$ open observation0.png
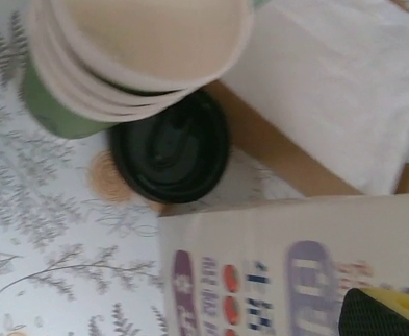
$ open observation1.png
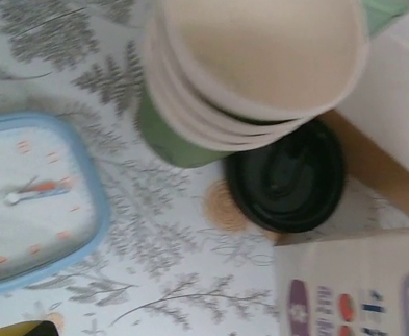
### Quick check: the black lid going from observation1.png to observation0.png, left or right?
left

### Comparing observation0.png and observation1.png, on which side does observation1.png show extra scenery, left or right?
left

